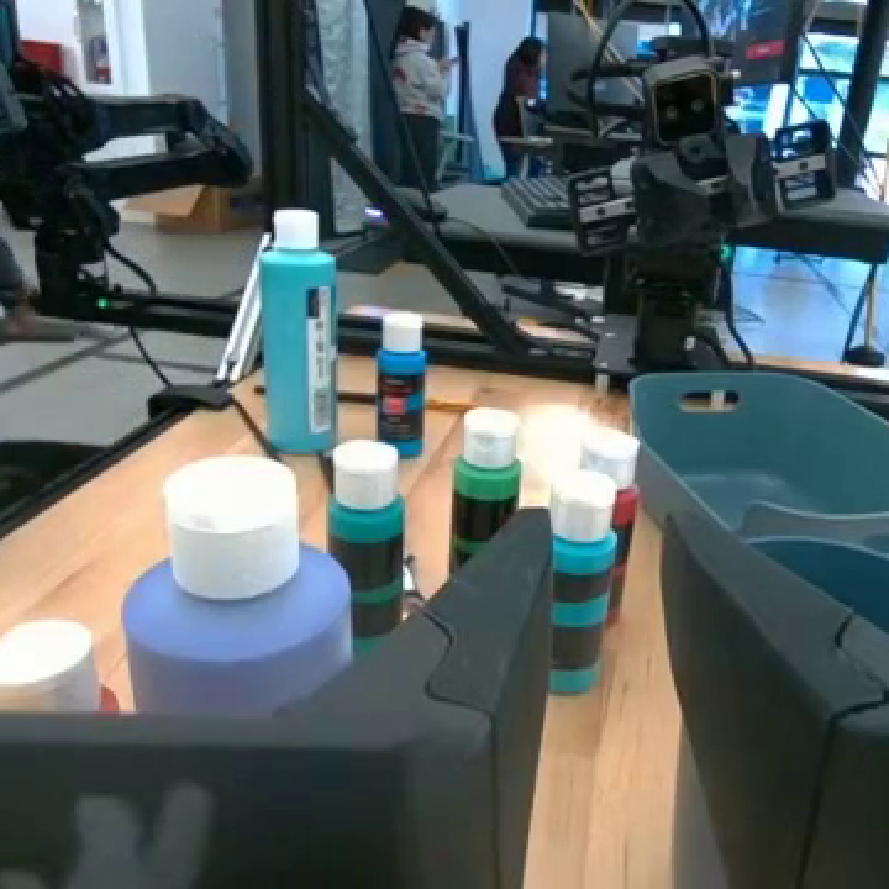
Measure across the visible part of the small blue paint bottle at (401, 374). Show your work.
Physical size ≈ 10.0 cm
Opposite edges: (401, 312), (401, 455)
Size in the image = 455 − 312 = 143 px
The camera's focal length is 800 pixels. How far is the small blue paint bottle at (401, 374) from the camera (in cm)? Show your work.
Depth = focal length × physical size / size in the image = 800 × 10.0 / 143 = 55.9 cm
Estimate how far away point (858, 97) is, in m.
1.367
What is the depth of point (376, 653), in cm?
6.7
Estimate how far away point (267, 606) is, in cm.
18.4
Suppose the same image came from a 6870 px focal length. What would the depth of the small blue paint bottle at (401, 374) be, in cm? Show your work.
Depth = focal length × physical size / size in the image = 6870 × 10.0 / 143 = 480.4 cm
